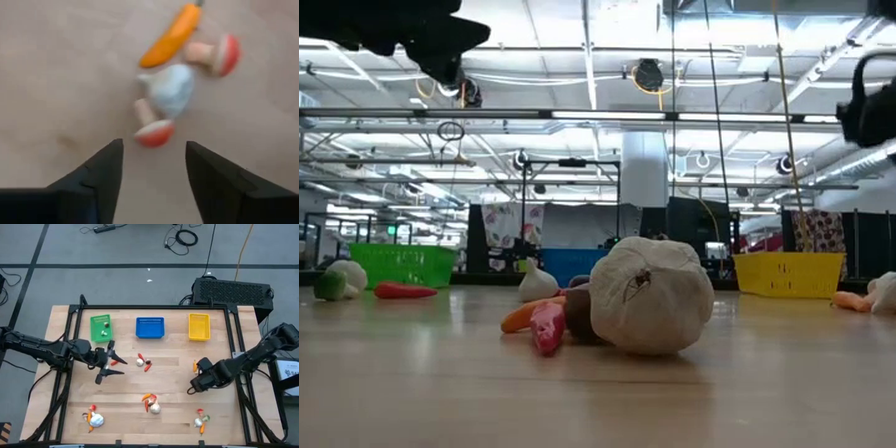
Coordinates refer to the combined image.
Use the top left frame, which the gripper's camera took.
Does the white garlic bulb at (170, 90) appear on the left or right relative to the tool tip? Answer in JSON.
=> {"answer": "right"}
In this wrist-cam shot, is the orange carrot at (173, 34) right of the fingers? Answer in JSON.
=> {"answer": true}
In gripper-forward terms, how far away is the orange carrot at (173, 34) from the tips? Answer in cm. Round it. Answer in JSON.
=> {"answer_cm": 5}
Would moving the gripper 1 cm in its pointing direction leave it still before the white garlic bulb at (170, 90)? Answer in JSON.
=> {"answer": true}
